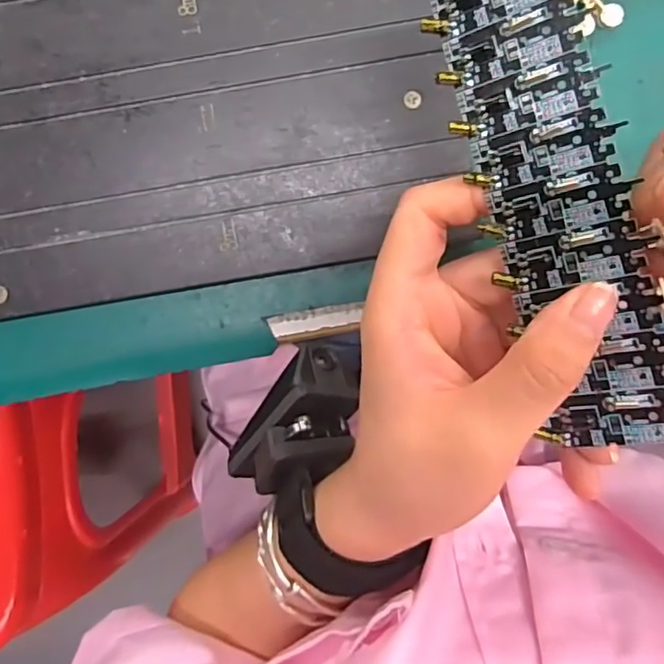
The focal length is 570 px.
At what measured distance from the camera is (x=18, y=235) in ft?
0.785

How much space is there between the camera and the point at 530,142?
0.519 feet

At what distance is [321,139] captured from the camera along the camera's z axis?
0.764 feet

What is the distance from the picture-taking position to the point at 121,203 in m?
0.238

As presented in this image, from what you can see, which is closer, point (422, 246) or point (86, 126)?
point (422, 246)

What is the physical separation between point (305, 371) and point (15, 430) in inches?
16.18

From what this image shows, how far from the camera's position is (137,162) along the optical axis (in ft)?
0.771

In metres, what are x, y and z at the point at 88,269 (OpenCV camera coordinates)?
(-0.105, -0.030, 0.243)

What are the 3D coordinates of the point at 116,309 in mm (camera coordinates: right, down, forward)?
(-96, -13, 256)

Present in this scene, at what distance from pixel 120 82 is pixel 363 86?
0.343 ft

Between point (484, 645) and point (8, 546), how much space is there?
0.462 metres

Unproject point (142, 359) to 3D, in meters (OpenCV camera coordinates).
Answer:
(-0.086, 0.009, 0.263)

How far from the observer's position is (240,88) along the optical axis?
0.758 feet

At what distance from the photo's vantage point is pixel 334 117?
0.761 feet

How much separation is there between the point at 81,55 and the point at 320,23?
0.103m

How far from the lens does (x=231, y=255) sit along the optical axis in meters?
0.241

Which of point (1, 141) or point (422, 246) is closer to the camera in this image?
point (422, 246)

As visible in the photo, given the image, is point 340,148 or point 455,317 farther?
point 340,148

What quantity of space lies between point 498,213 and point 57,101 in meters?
0.190

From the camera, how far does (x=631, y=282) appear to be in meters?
0.158

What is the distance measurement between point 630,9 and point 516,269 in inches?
6.37
